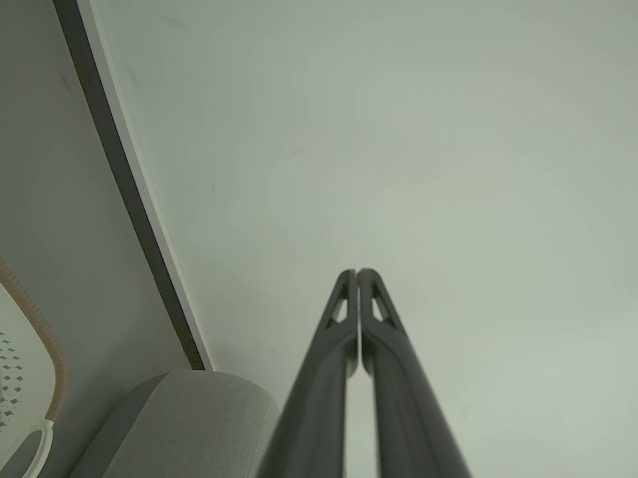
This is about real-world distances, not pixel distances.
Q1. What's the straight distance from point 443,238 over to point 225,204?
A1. 46.6 centimetres

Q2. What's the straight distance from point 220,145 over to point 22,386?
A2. 46.3 centimetres

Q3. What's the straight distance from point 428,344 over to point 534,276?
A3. 31.0 centimetres

